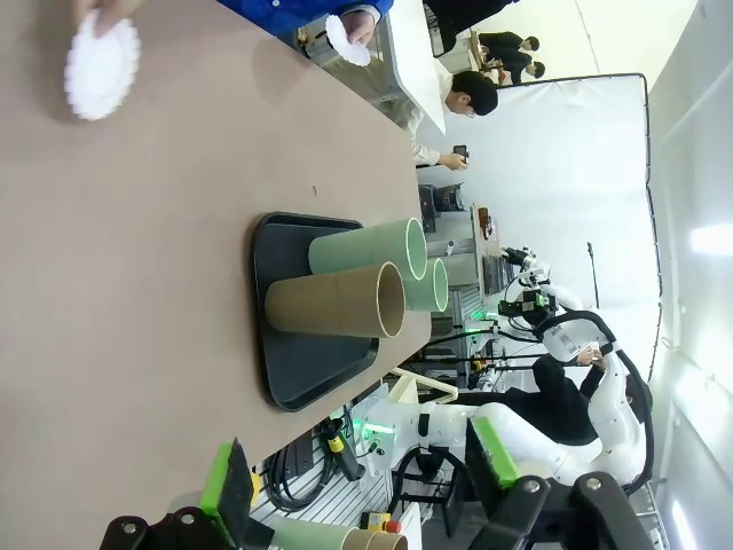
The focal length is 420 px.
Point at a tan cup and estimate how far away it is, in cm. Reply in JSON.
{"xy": [355, 303], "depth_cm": 43.9}
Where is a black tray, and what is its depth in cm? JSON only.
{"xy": [304, 366], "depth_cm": 57.0}
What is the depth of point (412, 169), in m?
1.057
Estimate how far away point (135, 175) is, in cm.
33.2
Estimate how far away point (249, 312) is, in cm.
47.7
